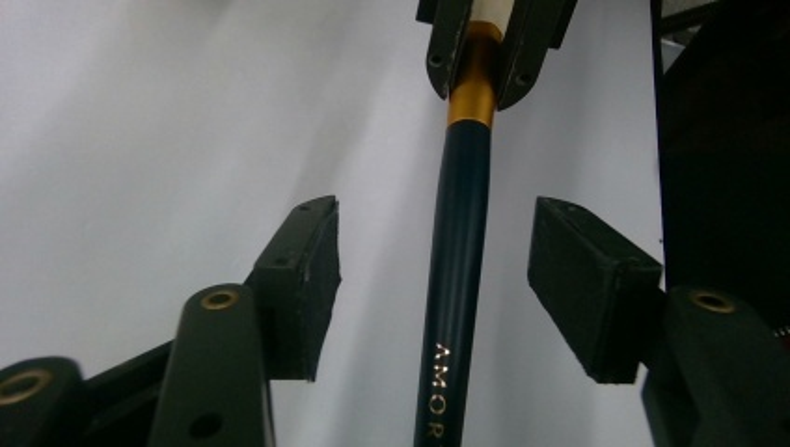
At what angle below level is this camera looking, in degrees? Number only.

68

